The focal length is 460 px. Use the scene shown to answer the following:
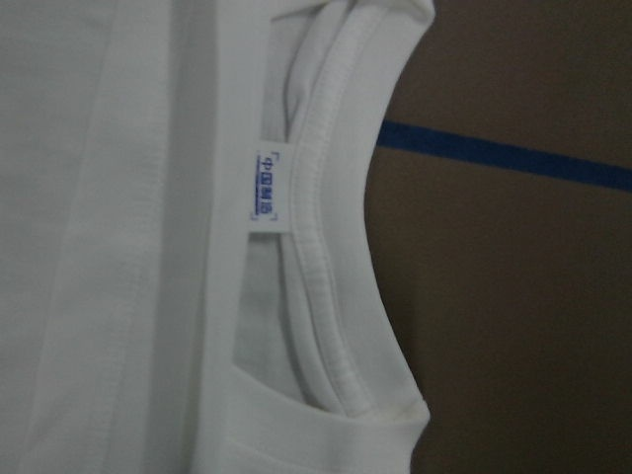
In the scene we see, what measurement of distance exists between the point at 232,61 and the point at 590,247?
163mm

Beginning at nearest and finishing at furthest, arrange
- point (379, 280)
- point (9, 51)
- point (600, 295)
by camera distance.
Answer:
point (9, 51) < point (379, 280) < point (600, 295)

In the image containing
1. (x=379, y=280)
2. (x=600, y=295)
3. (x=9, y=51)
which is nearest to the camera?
(x=9, y=51)

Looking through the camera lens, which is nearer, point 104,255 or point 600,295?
point 104,255

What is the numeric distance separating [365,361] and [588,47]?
6.45 inches

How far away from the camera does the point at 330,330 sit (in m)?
0.156

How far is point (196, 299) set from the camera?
0.141 m

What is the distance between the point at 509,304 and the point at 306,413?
3.58 inches

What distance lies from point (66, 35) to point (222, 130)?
0.052 m

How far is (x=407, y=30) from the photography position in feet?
0.551

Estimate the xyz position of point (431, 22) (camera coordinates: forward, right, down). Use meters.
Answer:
(0.171, 0.043, -0.080)

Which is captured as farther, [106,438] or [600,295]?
[600,295]

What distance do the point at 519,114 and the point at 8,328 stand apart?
7.58 inches

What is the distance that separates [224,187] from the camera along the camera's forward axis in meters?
0.143

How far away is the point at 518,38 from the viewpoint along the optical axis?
0.185m

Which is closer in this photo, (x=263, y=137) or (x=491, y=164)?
(x=263, y=137)

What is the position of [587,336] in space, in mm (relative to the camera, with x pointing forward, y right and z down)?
(194, 115, 43)

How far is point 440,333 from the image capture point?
0.172m

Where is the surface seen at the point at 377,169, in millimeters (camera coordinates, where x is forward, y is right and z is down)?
(165, 22, -24)

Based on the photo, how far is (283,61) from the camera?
15.4cm

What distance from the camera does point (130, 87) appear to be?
0.136 m

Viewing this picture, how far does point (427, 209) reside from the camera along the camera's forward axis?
0.171m

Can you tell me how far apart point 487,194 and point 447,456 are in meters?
0.102
